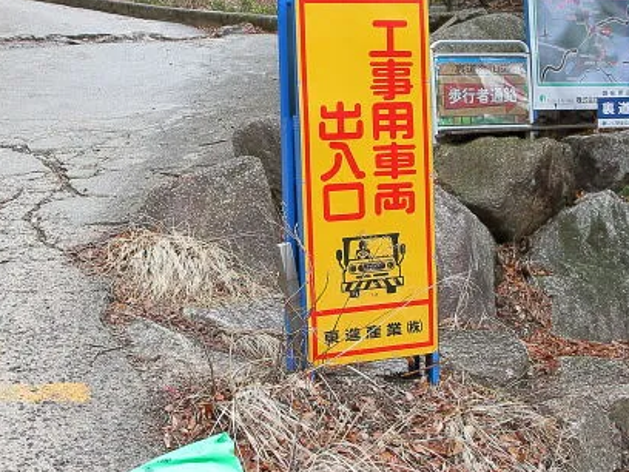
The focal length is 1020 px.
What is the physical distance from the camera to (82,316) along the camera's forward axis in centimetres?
477

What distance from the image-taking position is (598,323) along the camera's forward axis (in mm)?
6642

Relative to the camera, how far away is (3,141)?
761 cm

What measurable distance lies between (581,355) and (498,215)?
1275 millimetres

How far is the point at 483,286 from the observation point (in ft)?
20.3

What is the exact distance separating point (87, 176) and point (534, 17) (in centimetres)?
336

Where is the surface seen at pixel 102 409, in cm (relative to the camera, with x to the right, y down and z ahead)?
(-81, 65, 397)

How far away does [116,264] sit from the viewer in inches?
210

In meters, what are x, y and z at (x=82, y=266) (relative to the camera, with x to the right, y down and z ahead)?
(-1.21, 0.15, 5.38)

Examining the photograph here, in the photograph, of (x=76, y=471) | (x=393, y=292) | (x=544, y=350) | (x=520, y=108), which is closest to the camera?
(x=76, y=471)

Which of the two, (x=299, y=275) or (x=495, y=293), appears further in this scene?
(x=495, y=293)

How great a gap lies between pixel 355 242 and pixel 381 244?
0.12m

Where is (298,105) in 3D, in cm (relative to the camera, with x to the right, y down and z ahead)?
(-6, -51, 392)

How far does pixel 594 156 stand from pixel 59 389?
5181mm

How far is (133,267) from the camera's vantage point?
5233mm

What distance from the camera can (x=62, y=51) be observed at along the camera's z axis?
40.8 ft

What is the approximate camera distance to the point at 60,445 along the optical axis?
3695mm

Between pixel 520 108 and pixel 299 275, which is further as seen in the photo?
pixel 520 108

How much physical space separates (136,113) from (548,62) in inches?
138

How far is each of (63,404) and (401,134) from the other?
5.53 ft

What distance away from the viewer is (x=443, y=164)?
7.44 meters

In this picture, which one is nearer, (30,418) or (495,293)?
(30,418)

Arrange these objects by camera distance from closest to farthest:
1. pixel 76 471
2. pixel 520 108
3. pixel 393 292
pixel 76 471 < pixel 393 292 < pixel 520 108
